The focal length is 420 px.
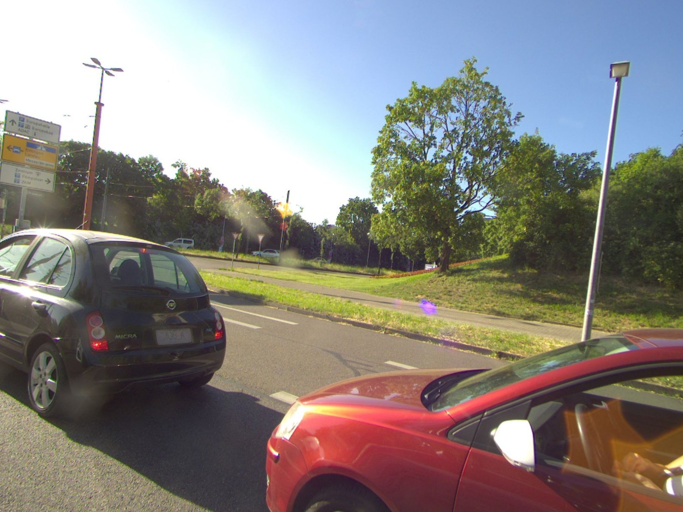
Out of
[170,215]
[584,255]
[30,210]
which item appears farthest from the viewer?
[170,215]

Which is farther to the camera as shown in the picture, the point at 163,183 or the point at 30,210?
the point at 163,183

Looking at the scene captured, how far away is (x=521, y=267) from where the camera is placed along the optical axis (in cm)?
2198

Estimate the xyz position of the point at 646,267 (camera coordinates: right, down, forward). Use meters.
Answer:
(12.58, 0.46, 17.49)

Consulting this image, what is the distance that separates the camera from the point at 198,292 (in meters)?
4.36

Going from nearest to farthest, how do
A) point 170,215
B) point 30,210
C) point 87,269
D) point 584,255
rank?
point 87,269, point 584,255, point 30,210, point 170,215

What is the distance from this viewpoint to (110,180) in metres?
61.9

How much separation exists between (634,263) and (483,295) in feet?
20.5

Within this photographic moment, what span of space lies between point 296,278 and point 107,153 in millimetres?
50335

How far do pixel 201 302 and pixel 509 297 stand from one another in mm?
16823

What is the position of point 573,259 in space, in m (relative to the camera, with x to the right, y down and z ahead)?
(10.75, 0.16, 19.61)

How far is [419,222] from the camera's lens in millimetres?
20198

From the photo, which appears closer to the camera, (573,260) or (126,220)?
(573,260)

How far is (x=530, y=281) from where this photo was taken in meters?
19.9

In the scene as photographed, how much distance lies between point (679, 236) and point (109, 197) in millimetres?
65756

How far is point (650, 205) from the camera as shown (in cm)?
1994

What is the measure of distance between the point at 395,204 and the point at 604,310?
986 centimetres

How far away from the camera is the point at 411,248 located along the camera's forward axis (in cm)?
4156

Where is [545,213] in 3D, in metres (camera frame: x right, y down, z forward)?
(9.70, -1.94, 20.14)

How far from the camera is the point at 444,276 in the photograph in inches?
945

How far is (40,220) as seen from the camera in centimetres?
6274

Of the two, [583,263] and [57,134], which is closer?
[583,263]

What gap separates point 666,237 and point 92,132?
111ft
